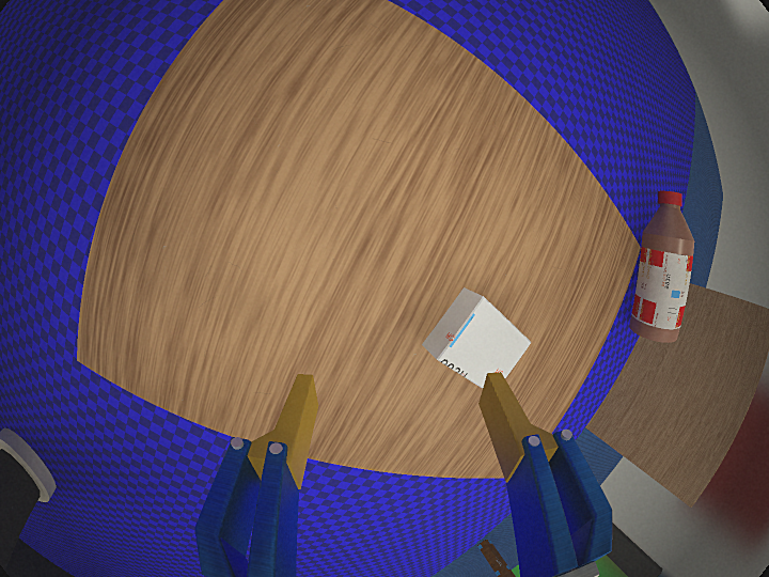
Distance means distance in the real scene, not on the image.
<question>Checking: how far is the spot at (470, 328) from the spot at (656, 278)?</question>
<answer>Approximately 9.1 in</answer>
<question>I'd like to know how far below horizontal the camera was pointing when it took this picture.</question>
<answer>Approximately 69 deg</answer>
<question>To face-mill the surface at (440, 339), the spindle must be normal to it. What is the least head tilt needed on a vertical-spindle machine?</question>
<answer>Approximately 90 deg</answer>
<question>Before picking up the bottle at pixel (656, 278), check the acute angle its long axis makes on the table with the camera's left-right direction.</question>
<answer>Approximately 89 deg</answer>
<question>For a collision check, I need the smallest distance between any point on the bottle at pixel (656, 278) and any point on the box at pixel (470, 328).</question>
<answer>Approximately 7.0 in</answer>
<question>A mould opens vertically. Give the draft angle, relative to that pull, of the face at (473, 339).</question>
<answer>Approximately 90 deg</answer>
